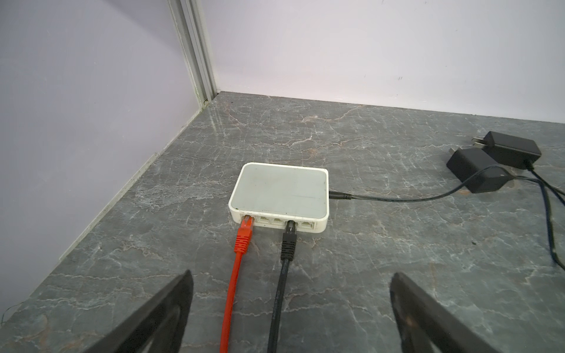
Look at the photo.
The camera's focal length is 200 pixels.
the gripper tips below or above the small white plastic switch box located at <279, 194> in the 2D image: below
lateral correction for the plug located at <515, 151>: right
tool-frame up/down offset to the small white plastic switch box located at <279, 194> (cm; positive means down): 3
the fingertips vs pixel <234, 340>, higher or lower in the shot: higher
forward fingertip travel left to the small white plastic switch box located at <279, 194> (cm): 12
